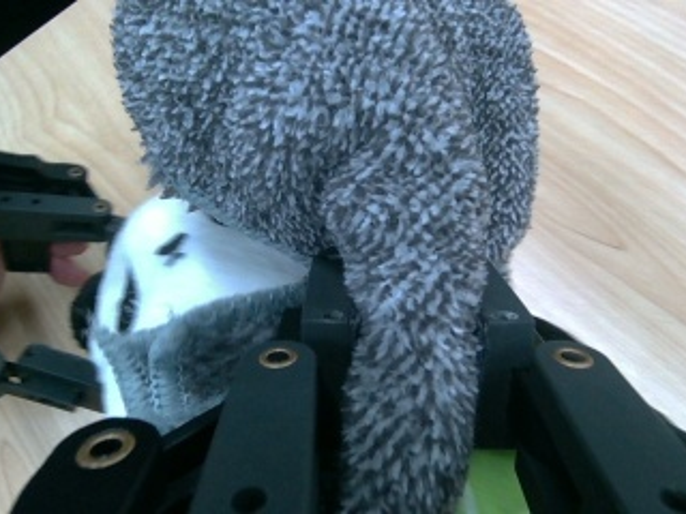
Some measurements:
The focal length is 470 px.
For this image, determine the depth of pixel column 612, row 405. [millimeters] Roughly 59 mm
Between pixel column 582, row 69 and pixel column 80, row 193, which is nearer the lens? Pixel column 80, row 193
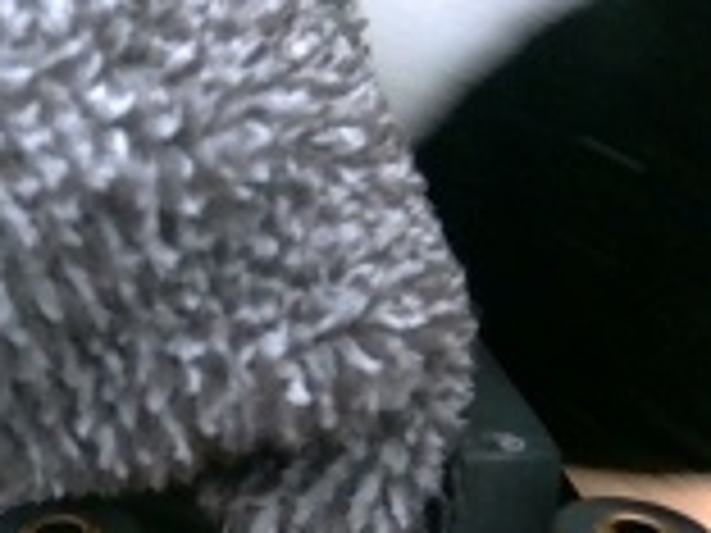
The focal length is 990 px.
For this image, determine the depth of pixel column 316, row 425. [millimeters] Roughly 71 mm
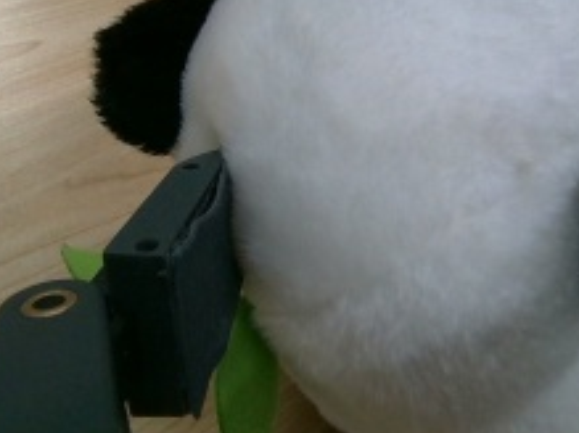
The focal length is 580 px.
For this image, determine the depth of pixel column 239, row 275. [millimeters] Roughly 106 mm
